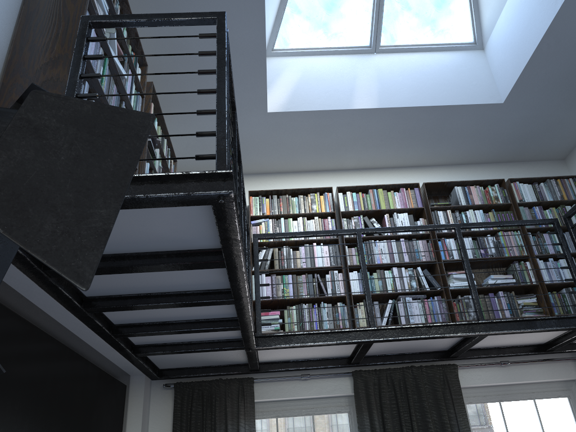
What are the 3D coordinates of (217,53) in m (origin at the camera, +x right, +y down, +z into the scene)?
(-0.29, -0.58, 2.03)

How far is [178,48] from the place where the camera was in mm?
3851

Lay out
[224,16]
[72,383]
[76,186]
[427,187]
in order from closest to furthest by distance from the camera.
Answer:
[76,186]
[224,16]
[72,383]
[427,187]

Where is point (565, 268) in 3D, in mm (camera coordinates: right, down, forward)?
(2225, 579, 4004)

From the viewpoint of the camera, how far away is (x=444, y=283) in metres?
4.66

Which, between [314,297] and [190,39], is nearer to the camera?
[190,39]

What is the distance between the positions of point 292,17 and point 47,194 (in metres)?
4.69

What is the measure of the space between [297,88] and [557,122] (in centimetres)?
265

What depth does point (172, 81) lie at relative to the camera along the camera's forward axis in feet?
13.6

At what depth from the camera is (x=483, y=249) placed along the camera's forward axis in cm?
479

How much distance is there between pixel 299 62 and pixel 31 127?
4.64 m

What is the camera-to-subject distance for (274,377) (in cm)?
435

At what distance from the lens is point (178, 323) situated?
316 centimetres

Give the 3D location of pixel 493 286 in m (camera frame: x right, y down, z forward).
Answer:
(1.90, 0.83, 4.61)

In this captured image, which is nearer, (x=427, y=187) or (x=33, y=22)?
(x=33, y=22)

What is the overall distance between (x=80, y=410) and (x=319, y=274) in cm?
243

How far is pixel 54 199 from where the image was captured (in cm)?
43

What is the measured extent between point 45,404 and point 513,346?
12.6 feet

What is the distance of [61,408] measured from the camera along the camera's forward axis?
275 centimetres

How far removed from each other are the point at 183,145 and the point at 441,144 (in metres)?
2.66

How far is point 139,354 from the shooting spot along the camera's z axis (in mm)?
3587

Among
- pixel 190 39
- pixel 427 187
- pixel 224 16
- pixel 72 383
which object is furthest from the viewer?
pixel 427 187
